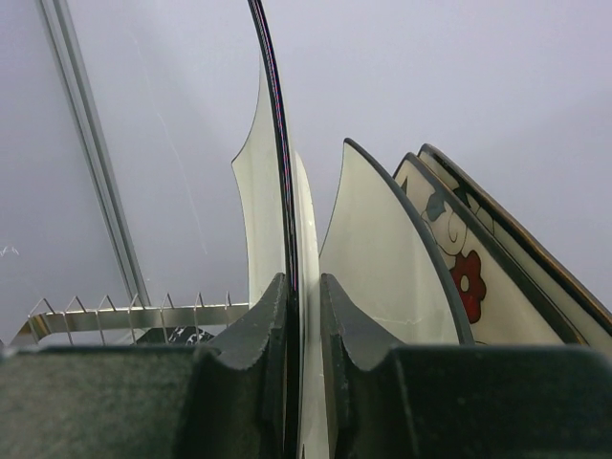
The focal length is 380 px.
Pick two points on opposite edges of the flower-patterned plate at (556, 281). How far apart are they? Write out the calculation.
True size ≈ 1.3 cm
Opposite edges: (512, 255), (533, 236)
Size in pixels = √((533 - 512)² + (255 - 236)²) = 28 px
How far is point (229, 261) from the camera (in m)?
0.672
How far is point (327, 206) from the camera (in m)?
0.515
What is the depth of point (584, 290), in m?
0.141
